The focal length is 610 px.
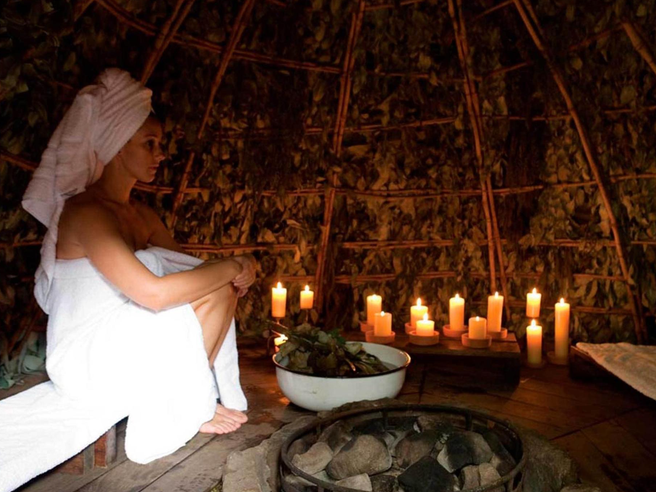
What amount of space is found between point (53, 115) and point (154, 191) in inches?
31.4

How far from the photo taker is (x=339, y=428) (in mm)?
1831

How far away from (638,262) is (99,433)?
2655 mm

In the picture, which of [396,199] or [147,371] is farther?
[396,199]

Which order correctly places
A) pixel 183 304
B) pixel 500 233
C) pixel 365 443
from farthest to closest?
pixel 500 233 > pixel 183 304 > pixel 365 443

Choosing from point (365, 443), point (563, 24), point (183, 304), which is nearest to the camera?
point (365, 443)

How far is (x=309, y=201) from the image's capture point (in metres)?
3.62

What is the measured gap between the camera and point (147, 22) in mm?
2785

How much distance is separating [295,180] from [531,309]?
4.81 feet

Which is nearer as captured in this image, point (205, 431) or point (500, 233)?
point (205, 431)

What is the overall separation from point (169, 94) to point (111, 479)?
2035mm

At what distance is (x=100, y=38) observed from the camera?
8.43 ft

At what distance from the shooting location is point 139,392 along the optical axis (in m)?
1.89

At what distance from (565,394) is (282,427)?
4.39 feet

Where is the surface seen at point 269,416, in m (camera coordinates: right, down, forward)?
(-0.22, 0.64, 2.33)

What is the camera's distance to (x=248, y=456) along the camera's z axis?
65.8 inches

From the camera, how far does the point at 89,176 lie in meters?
2.12

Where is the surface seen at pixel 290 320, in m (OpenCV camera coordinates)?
(-0.22, 0.45, 3.69)

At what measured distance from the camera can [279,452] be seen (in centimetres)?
168

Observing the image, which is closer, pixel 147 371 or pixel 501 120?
pixel 147 371

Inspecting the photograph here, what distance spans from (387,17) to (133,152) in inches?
67.6

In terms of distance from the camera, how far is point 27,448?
5.18 ft

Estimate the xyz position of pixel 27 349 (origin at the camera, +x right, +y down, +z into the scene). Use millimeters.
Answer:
(-1298, 448, 2683)
